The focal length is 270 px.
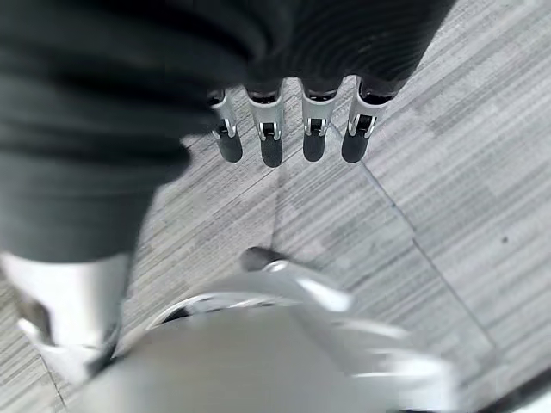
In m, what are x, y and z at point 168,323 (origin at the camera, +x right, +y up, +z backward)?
(-0.057, -0.063, -0.167)

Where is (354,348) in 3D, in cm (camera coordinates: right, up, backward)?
(6.3, -8.7, -18.6)

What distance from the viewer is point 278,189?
61.8cm

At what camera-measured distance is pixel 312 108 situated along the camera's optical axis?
0.465 feet

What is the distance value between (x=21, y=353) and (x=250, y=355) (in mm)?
869

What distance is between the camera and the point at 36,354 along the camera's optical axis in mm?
700

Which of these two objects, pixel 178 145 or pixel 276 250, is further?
pixel 276 250

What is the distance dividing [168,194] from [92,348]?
23.54 inches

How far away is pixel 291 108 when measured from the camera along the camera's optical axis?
0.624m

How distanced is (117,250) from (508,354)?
28.67 inches

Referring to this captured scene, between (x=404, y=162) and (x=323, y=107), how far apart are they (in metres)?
0.508

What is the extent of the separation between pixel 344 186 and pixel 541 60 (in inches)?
18.15

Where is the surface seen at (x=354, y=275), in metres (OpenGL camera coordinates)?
(0.194, -0.117, -0.576)

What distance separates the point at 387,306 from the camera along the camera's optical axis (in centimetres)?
56.2

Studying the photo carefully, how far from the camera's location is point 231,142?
0.167 m

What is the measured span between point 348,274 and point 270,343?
44.3 cm

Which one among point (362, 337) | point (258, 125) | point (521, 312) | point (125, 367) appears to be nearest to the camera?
point (125, 367)

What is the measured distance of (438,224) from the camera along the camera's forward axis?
55.1cm

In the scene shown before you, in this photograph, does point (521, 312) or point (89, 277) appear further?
point (521, 312)

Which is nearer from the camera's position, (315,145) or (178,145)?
(178,145)

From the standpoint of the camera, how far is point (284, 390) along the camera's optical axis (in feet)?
0.489

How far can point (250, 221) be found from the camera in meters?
0.625

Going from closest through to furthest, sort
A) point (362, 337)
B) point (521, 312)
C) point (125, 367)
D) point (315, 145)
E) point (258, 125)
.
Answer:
point (125, 367) < point (258, 125) < point (315, 145) < point (362, 337) < point (521, 312)
